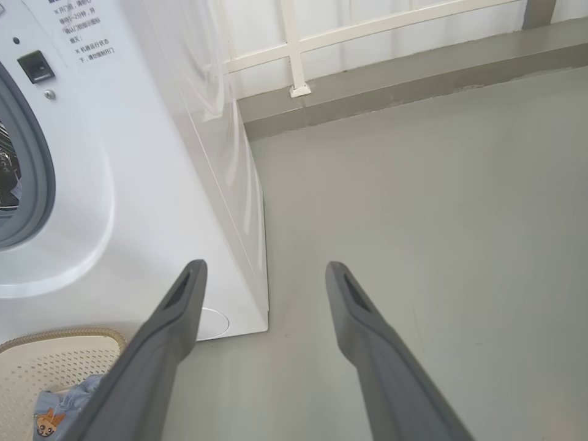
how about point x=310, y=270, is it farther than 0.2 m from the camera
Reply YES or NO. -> YES
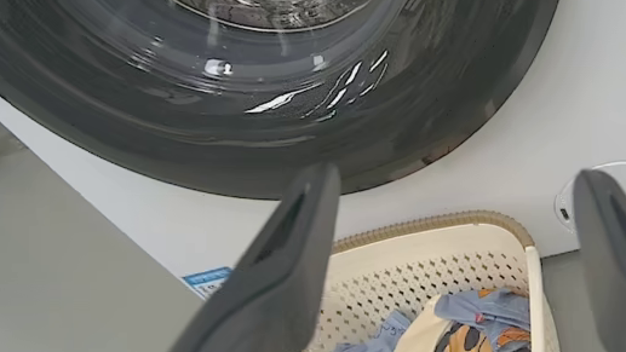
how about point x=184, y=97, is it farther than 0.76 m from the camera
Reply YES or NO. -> NO
